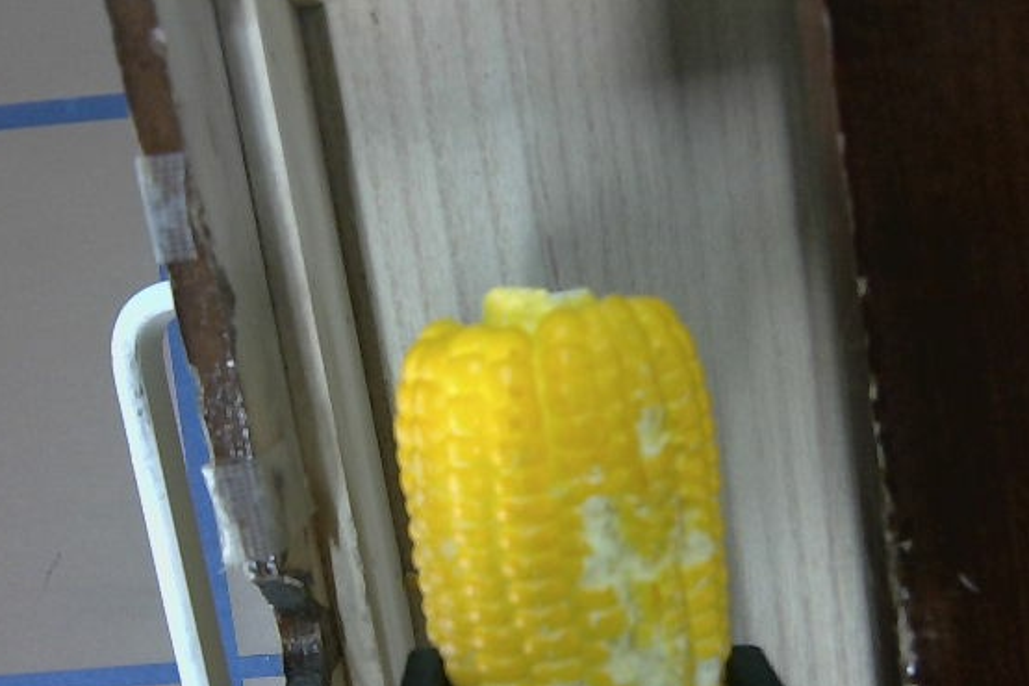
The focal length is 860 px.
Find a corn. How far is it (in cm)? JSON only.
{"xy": [568, 531], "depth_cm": 13.1}
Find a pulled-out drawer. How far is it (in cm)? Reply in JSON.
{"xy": [529, 125], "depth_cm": 23.2}
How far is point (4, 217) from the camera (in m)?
0.35
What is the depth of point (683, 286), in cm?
23.7
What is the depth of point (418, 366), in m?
0.14
